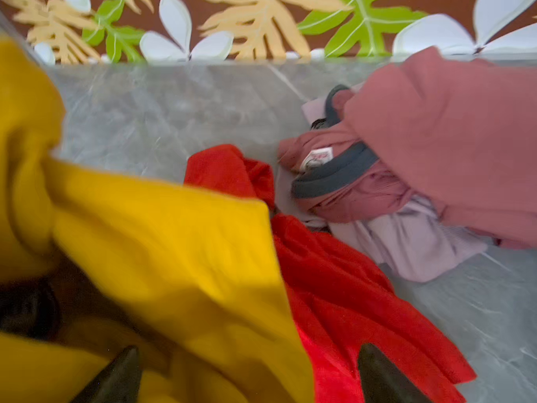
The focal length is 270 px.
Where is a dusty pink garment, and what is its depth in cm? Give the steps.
Pixel: (493, 138)
Edge pixels: (470, 227), (509, 67)
Span in the image = √((509 − 470)² + (227 − 67)²) = 165 px
Physical span ≈ 15.6 cm
Distance = focal length × physical span / span in the image = 270 × 15.6 / 165 = 25.5 cm
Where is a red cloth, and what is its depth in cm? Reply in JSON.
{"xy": [347, 307], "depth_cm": 21.1}
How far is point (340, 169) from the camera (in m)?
0.281
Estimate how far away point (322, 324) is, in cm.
20.2
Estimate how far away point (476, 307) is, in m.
0.247
